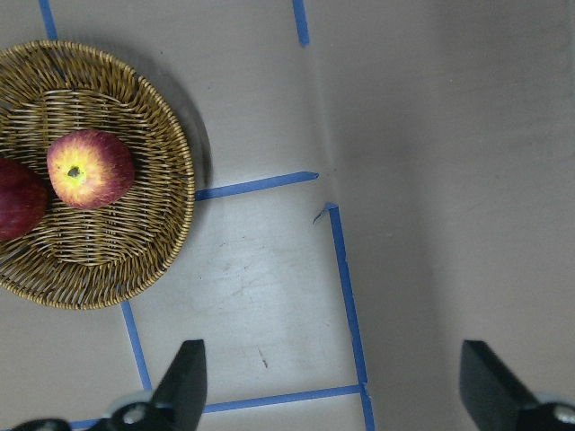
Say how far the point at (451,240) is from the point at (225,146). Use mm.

Straight line: 242 millimetres.

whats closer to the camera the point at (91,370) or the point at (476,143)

The point at (476,143) is closest.

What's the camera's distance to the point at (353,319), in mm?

434 millimetres from the camera.

